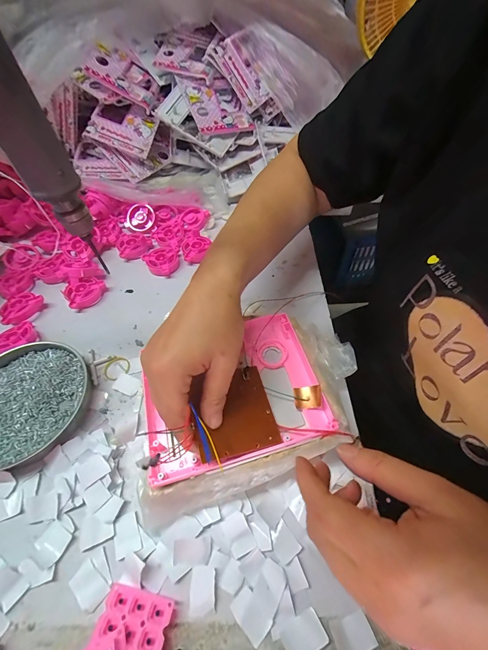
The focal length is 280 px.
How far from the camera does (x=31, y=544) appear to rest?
23.8cm

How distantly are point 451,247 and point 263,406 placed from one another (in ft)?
0.618

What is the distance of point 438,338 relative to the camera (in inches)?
7.52

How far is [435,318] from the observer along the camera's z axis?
19.2 centimetres

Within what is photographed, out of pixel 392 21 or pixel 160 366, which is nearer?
pixel 160 366

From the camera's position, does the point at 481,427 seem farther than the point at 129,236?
No

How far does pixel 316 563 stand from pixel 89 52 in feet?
2.437

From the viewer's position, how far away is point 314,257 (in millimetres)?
427

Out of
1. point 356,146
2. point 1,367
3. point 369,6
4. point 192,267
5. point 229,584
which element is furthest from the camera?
point 369,6

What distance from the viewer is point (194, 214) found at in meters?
0.476

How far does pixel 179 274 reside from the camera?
1.401 ft

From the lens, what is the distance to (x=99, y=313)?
0.391 meters

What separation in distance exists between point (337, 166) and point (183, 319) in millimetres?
206

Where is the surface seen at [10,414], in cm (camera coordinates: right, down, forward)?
(-24.7, 9.4, 30.1)

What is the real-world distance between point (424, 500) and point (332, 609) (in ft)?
0.442

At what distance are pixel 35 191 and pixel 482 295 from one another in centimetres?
29.0

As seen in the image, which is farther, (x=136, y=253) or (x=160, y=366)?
(x=136, y=253)

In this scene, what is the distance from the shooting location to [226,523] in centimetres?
24.0

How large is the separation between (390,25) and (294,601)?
2.737 ft

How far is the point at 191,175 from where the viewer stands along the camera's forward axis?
55.1 cm

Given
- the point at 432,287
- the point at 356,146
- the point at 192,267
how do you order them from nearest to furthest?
the point at 432,287 → the point at 356,146 → the point at 192,267

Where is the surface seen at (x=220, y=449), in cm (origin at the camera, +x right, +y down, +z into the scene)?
(-1.9, 10.0, 22.8)

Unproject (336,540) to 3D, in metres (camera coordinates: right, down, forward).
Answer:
(0.049, 0.114, 0.151)
